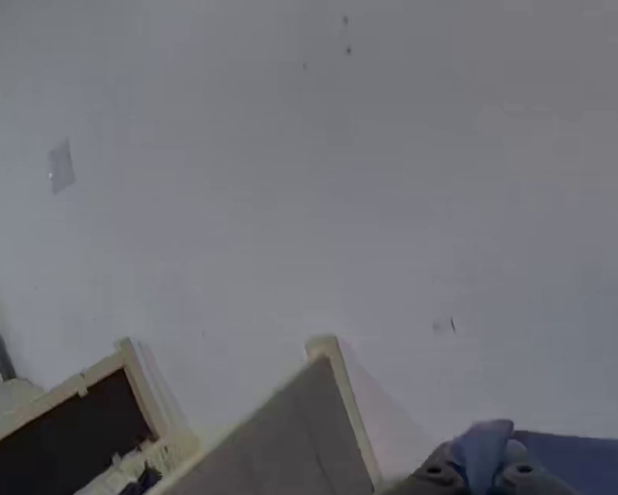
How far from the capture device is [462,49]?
0.67 m

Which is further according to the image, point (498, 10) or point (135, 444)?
point (135, 444)

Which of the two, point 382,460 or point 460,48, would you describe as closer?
point 460,48

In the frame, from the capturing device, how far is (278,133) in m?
0.94

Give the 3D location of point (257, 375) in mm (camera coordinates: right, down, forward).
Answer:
(-152, 337, 1190)

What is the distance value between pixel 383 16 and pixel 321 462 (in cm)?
86.5

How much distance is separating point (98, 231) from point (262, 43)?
0.92 m

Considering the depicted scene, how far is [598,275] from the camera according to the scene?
24.51 inches

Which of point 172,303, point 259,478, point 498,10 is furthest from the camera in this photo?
point 172,303

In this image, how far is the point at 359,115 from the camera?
81.7 centimetres

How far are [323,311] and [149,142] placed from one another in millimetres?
681

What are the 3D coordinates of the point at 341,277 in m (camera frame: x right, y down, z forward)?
(0.066, 0.063, 0.936)

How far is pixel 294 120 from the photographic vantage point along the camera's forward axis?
0.91 meters

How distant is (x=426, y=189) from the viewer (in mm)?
773

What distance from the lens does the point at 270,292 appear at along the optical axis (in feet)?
3.51

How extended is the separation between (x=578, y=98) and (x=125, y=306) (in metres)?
1.47

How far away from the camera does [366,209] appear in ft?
2.82

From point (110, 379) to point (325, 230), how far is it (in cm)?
98.1

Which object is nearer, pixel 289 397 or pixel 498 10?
pixel 498 10

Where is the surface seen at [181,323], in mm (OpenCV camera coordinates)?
(-393, 217, 1330)

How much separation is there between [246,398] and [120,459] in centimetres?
58.5

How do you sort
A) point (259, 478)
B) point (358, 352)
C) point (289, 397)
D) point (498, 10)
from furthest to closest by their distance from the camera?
point (358, 352), point (289, 397), point (259, 478), point (498, 10)

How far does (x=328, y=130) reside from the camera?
0.86 m
